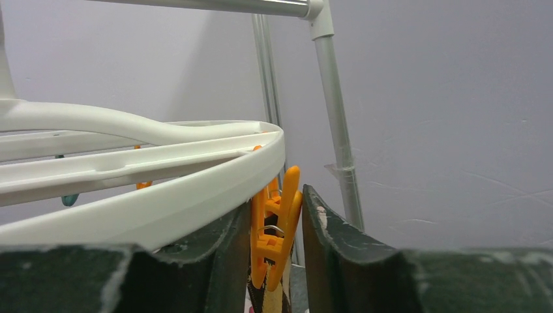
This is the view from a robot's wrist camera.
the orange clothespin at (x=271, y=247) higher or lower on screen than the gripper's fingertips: lower
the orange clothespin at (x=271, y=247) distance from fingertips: 28 mm
